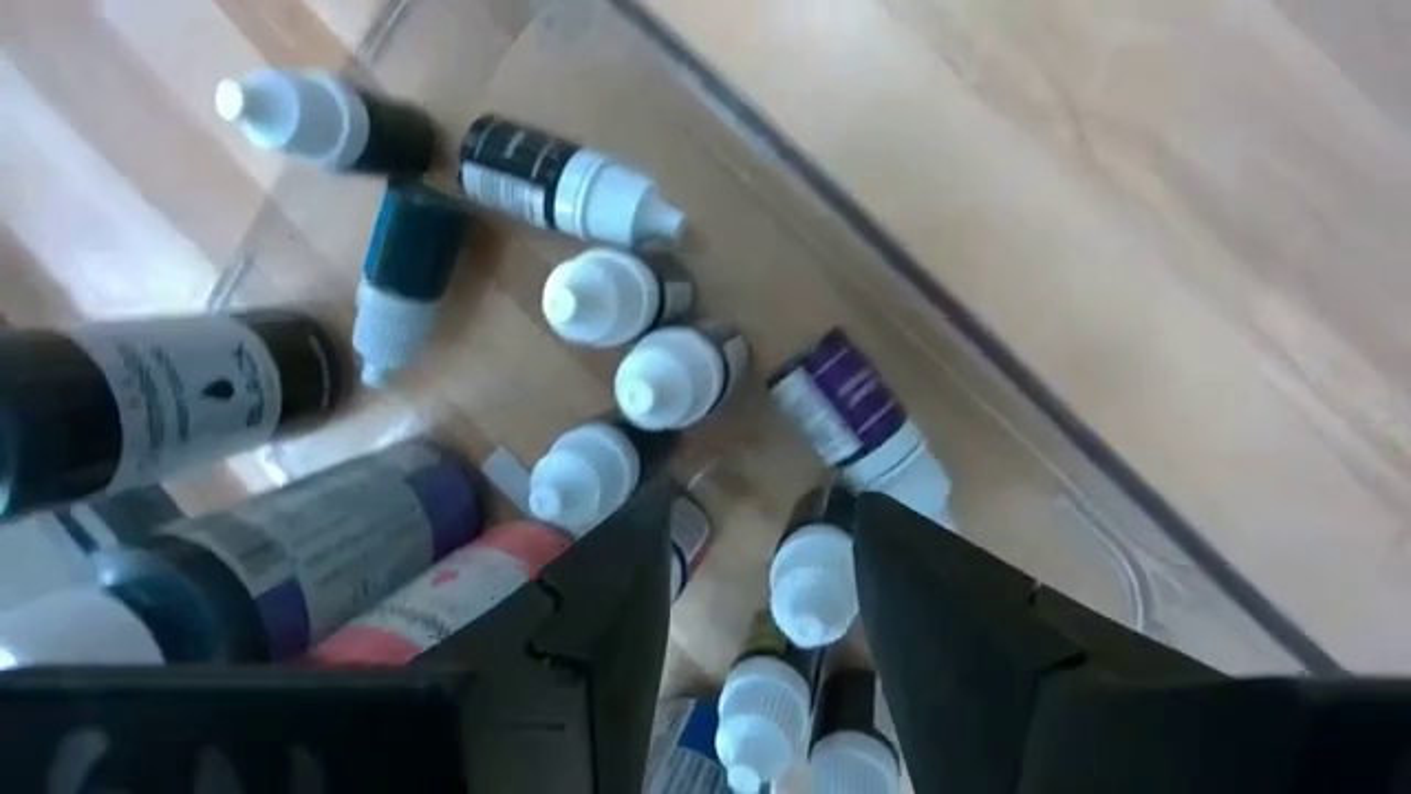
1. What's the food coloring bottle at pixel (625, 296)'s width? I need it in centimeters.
1.7 cm
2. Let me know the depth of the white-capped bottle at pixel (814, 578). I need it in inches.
4.9 in
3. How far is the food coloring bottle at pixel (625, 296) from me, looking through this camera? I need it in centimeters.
12.7 cm
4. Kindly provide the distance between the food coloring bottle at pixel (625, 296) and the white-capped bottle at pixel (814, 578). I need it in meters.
0.060 m
